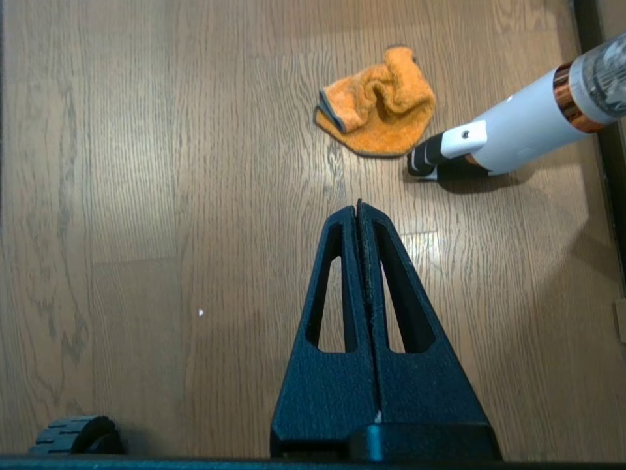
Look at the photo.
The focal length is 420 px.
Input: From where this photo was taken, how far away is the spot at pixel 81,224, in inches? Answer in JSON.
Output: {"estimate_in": 24.8}
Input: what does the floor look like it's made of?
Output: Wood or wood-look planks
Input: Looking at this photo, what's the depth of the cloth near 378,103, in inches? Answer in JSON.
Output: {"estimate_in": 24.4}
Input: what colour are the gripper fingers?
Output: The gripper fingers are a dark blue-black.
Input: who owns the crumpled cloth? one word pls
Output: Unknown
